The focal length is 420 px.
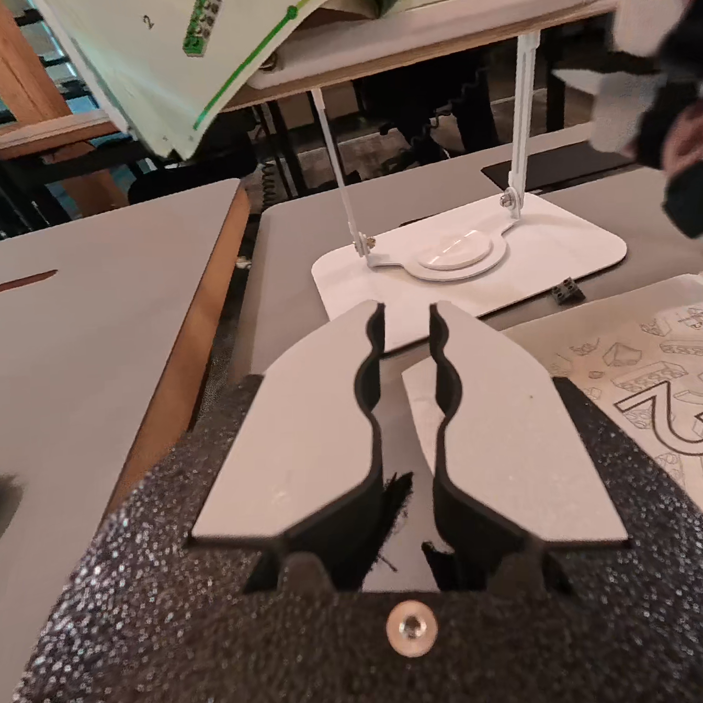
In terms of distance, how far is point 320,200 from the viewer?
528 millimetres

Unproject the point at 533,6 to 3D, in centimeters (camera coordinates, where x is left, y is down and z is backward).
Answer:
(-10.3, -19.3, -21.7)

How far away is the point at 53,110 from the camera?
218.8 centimetres

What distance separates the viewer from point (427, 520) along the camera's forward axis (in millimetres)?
184

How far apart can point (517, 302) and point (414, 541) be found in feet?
0.572

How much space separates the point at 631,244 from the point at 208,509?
0.339 metres

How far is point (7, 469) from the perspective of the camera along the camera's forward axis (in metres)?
0.215

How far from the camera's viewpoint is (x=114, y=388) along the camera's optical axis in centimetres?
24.2

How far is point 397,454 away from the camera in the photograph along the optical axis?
214 millimetres

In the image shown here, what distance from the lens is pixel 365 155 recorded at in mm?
3206

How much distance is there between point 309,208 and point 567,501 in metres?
0.501

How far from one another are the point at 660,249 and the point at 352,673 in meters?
0.339

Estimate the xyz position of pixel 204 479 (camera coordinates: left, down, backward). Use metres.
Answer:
(0.024, 0.022, -0.076)

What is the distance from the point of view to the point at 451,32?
21.9cm

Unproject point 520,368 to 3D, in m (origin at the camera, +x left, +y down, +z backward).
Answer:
(-0.040, 0.004, -0.093)

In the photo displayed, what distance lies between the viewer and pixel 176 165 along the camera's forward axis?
212.4 cm

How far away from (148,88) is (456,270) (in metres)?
0.213

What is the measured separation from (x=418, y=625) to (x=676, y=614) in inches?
1.32
